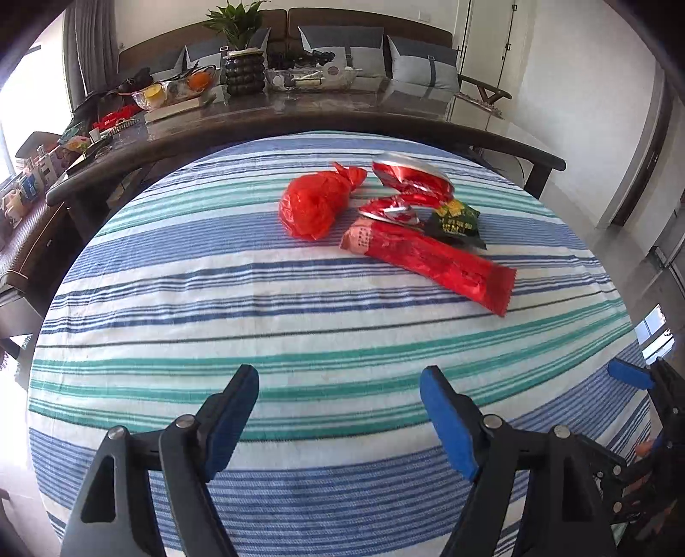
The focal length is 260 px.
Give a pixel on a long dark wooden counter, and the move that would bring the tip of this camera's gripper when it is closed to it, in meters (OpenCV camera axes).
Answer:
(342, 115), offset (0.007, -0.318, 0.214)

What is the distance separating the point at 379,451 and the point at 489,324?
110 millimetres

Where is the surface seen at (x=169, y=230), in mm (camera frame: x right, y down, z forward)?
(-150, -58, 195)

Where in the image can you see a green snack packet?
(456,220)

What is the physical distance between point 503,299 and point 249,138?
391 mm

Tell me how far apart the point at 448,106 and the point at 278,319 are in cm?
71.0

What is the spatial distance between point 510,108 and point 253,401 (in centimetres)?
303.1

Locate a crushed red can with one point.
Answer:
(413, 178)

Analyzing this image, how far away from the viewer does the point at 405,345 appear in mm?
144

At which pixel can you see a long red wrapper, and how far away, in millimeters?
(433,259), 156 millimeters

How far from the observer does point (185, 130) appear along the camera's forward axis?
0.985 feet

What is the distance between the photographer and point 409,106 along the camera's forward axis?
0.424m

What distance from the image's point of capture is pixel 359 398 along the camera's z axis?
12.4 cm

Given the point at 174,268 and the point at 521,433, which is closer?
the point at 521,433

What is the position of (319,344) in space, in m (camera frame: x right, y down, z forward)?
(-0.010, 0.027, 0.141)

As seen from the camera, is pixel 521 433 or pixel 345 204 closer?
pixel 521 433

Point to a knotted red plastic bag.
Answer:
(317, 203)

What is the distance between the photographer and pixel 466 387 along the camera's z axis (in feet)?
0.425

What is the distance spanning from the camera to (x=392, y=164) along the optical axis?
14.1 cm

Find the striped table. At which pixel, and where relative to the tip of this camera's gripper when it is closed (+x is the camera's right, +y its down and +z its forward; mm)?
[299,325], offset (-22, -18, 18)

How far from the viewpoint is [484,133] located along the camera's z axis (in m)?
0.394

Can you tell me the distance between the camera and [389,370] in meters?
0.134

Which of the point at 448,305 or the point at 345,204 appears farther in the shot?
the point at 345,204
